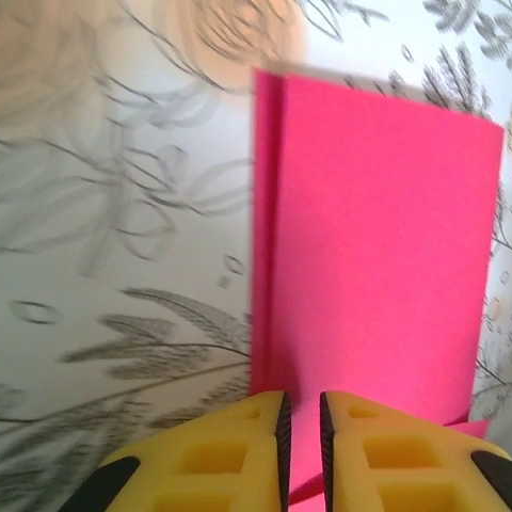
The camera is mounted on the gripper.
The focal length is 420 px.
Current distance from fingertips to the paper @ (376, 216)?
About 5.0 centimeters straight-line.
